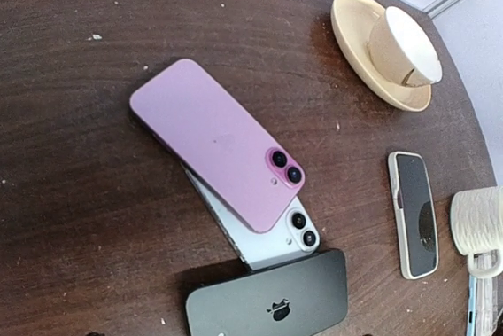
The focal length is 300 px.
### To crop the pale phone near column 413, row 203 out of the photo while keeping the black phone near column 248, row 316, which edge should you trim from: top or bottom?
top

### After turning this image a quarter turn counterclockwise, is the black phone near column 248, row 316 above or below the pale phone near column 413, row 203?
below

### With focus locked on the pale phone near column 413, row 203, does the black phone near column 248, row 316 sit behind the focus or in front of the focus?
in front of the focus

### After a vertical flip of this frame, where would the pale phone near column 413, row 203 appear: left or right?
right

### If this image loads line by line from the top down, which of the black phone near column 248, row 316 or the pale phone near column 413, row 203 appears on screen first?
the pale phone

